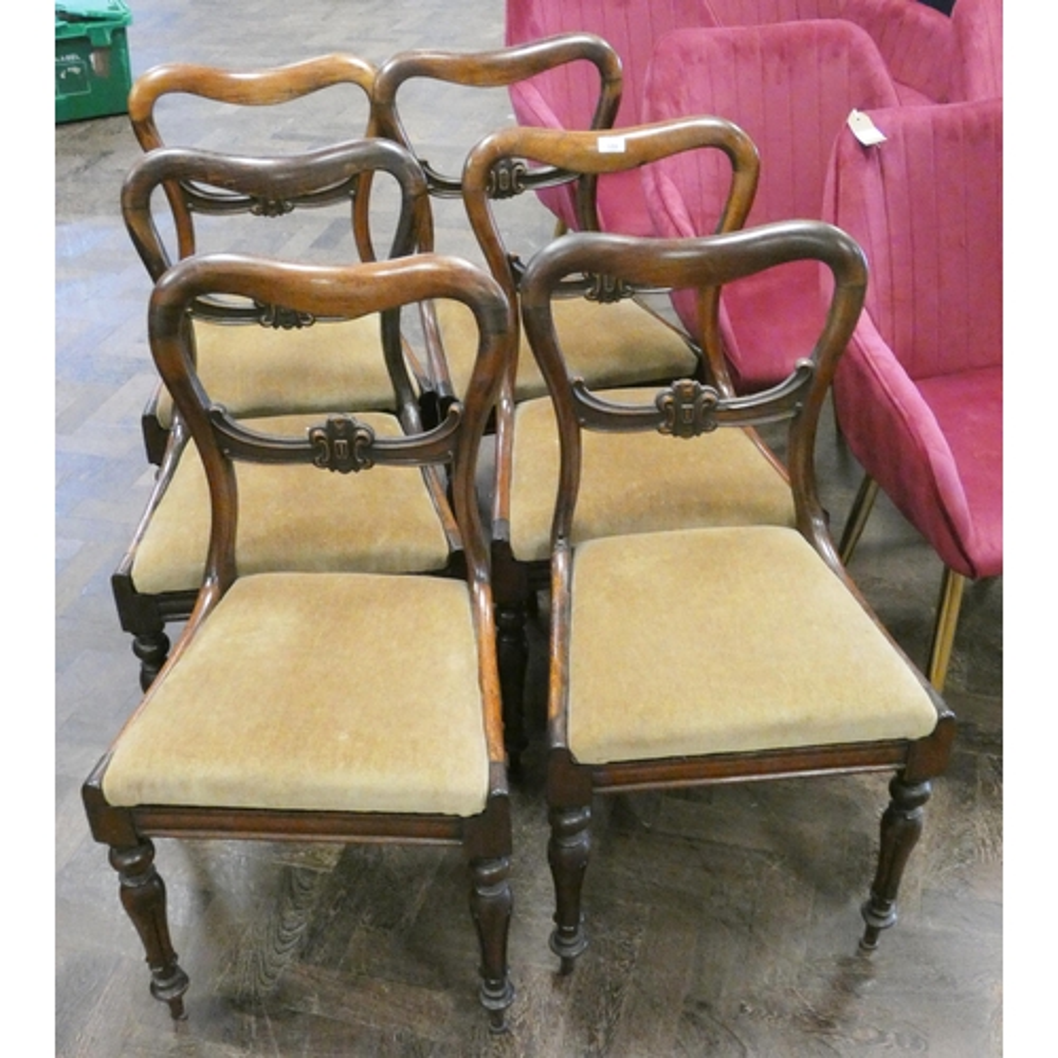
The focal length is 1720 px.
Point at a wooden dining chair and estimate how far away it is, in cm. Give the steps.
Pixel: (318, 640)
Endpoints: (178, 1014), (343, 271)
Span in pixels = √((343 - 178)² + (1014 - 271)²) = 761 px
True span ≈ 89.8 cm
Distance from the camera = focal length · true span / span in pixels = 1720 · 89.8 / 761 = 203.0 cm
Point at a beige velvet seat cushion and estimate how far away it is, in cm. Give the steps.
Pixel: (316, 701)
Endpoints: (117, 743), (477, 676)
Span in pixels = √((477 - 117)² + (743 - 676)²) = 366 px
True span ≈ 43.1 cm
Distance from the camera = focal length · true span / span in pixels = 1720 · 43.1 / 366 = 202.5 cm
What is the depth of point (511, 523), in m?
2.353
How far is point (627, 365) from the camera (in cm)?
267.0
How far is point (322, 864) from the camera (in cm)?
242.3
